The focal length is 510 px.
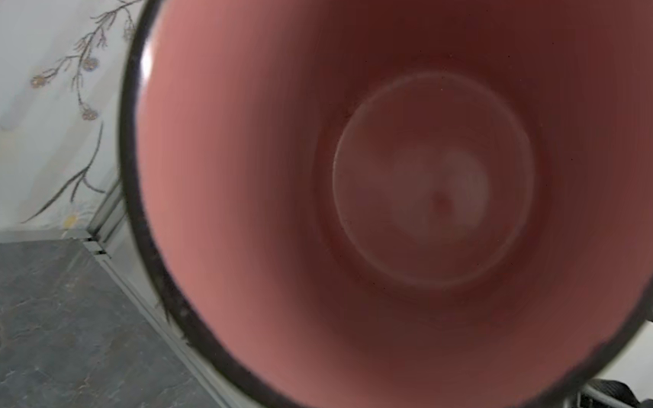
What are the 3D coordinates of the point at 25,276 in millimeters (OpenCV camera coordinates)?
(-360, 77, 710)

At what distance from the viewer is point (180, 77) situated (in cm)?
7.4

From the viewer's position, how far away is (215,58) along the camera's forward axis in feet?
0.259

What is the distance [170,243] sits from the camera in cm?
6.8

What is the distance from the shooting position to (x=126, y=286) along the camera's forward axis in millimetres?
831

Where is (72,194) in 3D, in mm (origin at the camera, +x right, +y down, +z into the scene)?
(-373, -20, 847)

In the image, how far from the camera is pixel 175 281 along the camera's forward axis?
6.5 cm

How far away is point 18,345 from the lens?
24.70 inches

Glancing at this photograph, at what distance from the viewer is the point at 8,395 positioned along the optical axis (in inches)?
22.73

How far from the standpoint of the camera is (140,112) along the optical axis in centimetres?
6.8

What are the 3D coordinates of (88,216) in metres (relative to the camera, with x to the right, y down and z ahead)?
(-0.372, 0.011, 0.902)

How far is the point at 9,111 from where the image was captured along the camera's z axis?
2.235 feet
